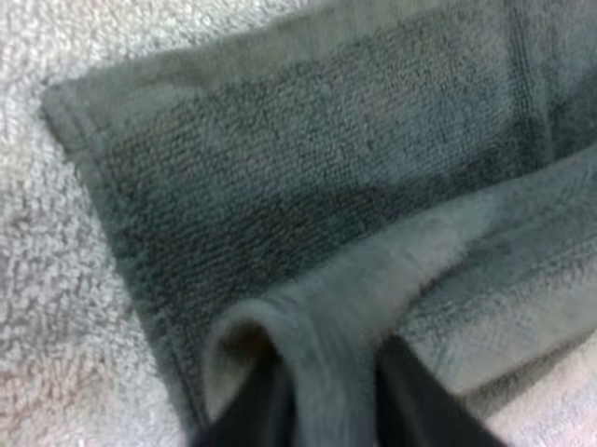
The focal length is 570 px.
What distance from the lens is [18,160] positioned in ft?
0.35

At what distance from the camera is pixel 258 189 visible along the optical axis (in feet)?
0.35

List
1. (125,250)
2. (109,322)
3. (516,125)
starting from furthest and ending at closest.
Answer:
(516,125) → (109,322) → (125,250)

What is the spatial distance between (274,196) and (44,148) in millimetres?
44

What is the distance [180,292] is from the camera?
10.0 cm

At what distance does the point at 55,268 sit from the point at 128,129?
38 mm

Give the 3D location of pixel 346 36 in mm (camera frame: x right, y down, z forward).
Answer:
(7, -40, 114)

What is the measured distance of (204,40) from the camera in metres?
0.12

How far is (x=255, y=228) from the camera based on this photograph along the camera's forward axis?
0.11 meters

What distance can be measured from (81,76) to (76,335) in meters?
0.05

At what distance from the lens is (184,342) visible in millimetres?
101

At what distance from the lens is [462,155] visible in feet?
0.43

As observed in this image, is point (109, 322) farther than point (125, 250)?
Yes

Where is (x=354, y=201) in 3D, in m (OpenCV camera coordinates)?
(0.009, -0.007, 0.119)

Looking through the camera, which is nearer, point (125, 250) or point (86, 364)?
point (125, 250)

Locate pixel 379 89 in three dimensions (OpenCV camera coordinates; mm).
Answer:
(14, -30, 119)

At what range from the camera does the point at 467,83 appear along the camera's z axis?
0.13m

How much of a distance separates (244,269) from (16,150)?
0.157 feet

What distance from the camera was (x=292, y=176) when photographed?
0.11 metres

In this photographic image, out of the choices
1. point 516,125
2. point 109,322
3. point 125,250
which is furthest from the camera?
point 516,125

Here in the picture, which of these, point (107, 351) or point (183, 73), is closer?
point (183, 73)

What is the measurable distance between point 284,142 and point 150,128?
0.083ft

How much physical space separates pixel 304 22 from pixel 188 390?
0.250 ft
